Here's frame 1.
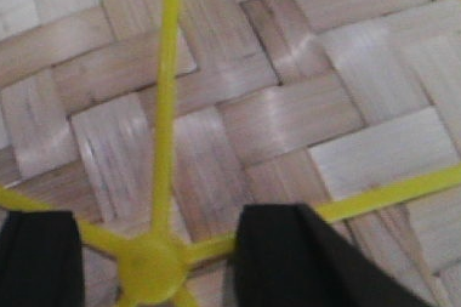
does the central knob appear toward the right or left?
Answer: left
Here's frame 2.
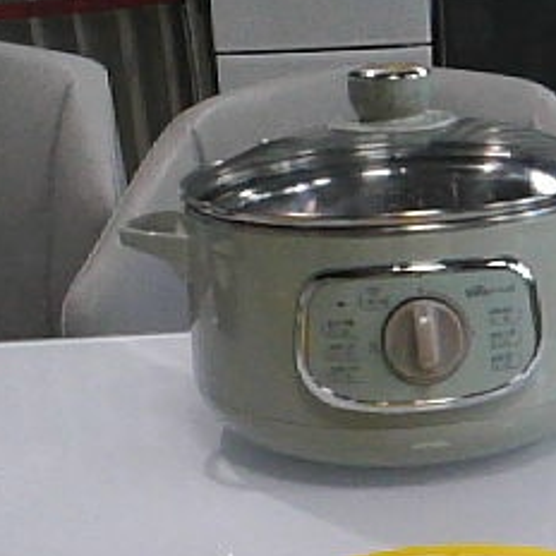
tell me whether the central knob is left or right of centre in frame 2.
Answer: right
